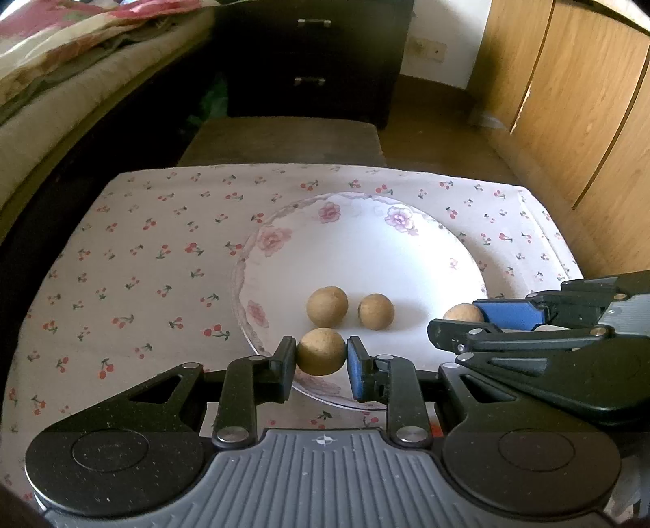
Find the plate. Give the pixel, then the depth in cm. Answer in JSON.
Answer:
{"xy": [366, 244], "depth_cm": 25.8}

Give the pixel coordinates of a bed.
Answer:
(61,81)

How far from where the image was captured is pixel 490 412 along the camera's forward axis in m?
0.063

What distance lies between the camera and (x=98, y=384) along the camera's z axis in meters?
0.165

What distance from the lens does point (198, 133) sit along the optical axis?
0.393 m

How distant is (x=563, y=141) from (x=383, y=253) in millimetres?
828

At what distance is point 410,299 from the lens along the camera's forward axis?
0.757ft

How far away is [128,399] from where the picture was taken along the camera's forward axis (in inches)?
2.64

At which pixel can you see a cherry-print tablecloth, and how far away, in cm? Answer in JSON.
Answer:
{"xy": [154, 260], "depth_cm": 23.9}

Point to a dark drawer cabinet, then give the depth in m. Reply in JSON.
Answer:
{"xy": [313, 57], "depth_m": 0.731}

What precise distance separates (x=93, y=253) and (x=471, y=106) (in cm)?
143.6

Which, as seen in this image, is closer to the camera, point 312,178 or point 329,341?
point 329,341

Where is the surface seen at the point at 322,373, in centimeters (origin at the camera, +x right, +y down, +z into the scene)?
(-0.1, 4.7, 14.0)

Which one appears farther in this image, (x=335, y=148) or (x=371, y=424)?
(x=335, y=148)

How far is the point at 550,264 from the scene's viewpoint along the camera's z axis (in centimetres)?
27.4

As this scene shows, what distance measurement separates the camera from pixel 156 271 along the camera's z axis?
23.2cm

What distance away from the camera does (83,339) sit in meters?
0.181

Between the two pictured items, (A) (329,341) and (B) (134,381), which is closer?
(A) (329,341)

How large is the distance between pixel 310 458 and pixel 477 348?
9.9 cm

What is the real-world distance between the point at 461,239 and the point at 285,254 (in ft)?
0.583

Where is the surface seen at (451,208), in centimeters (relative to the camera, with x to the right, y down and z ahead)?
(14.1, -7.3, 31.1)
